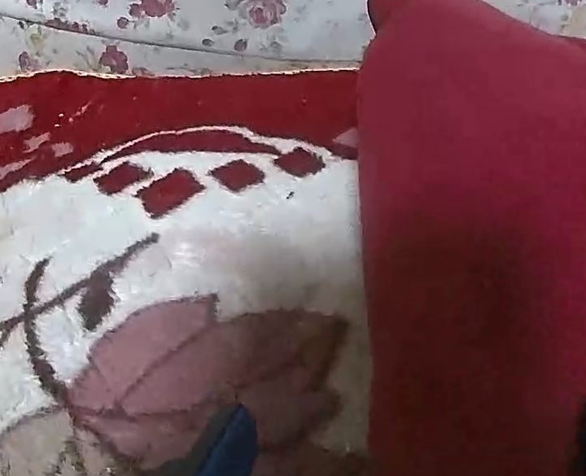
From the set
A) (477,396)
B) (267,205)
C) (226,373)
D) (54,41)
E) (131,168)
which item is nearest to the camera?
(477,396)

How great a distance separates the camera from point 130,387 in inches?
6.05

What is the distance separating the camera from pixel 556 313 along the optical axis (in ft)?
0.373

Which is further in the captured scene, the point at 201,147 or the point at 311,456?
the point at 201,147

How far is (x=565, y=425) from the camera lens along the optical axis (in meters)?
0.097

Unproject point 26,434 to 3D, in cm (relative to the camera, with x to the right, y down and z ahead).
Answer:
(-9.3, 6.1, 14.1)

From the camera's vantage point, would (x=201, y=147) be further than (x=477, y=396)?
Yes

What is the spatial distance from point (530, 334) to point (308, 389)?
7.1 centimetres

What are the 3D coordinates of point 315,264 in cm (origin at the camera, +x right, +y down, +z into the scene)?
(0.8, 1.0, 18.9)

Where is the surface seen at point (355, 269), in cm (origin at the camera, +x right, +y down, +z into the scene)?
(2.3, 1.2, 18.6)

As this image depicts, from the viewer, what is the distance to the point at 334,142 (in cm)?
25.3

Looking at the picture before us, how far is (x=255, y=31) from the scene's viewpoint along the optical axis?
1.056 feet

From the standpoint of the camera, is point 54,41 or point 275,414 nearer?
point 275,414

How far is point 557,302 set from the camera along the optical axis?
11.5 cm

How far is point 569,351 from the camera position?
4.23 inches

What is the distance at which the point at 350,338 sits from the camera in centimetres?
16.4

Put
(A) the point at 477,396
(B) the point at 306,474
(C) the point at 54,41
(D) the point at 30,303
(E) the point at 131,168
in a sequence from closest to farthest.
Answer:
(A) the point at 477,396
(B) the point at 306,474
(D) the point at 30,303
(E) the point at 131,168
(C) the point at 54,41

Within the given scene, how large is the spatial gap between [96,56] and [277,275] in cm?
25.2

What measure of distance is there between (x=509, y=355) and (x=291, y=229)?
0.110 meters

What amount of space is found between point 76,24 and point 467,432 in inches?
13.86

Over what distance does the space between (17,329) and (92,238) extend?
0.051m

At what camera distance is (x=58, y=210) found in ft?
0.718

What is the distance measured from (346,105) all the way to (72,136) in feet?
0.538
